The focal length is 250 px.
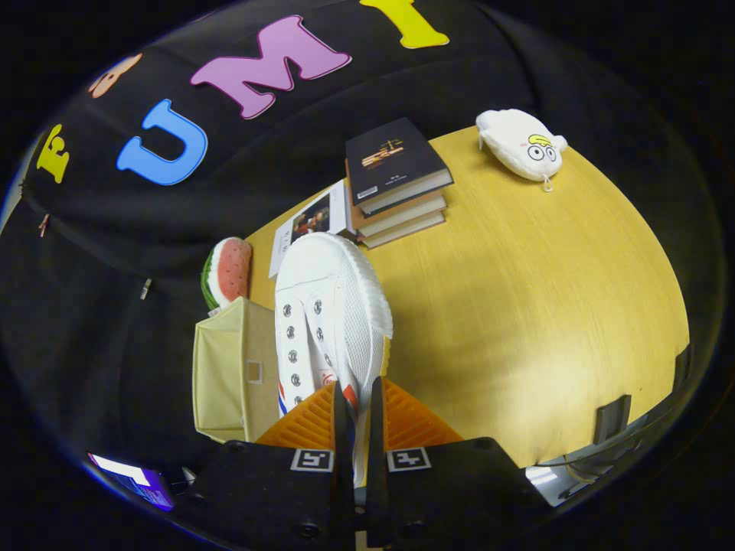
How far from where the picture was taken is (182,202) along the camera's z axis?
27.76 inches

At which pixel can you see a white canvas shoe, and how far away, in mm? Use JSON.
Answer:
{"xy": [331, 306], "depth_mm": 148}

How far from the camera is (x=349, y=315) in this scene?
0.141m

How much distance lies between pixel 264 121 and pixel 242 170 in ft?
0.685

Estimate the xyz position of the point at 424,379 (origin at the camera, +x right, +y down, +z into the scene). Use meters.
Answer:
(0.087, 0.180, 0.342)

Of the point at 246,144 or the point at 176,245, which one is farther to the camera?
the point at 176,245

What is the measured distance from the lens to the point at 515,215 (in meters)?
0.379

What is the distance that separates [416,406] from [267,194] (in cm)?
87.4

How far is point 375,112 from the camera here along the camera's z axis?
23.27 inches

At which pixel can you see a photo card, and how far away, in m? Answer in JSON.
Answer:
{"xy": [312, 222], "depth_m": 0.554}

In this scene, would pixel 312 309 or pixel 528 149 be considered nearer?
pixel 312 309

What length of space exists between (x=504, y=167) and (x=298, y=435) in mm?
589

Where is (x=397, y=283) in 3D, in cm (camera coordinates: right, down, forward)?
(5.4, 1.6, 44.8)

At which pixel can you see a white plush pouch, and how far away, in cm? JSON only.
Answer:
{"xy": [523, 143], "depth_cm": 32.3}

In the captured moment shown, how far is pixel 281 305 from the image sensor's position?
6.68 inches

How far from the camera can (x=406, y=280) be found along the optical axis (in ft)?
1.443

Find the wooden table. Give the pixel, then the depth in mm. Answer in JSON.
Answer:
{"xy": [538, 306], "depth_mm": 298}

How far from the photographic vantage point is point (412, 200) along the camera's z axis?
400 millimetres

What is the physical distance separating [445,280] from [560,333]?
0.211 m

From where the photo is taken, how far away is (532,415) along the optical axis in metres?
0.230

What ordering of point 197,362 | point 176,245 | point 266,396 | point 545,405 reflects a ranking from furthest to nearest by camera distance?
point 176,245 → point 197,362 → point 266,396 → point 545,405

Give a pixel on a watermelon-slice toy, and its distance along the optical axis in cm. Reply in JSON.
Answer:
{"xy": [228, 272], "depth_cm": 63.4}

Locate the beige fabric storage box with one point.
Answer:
(236, 375)
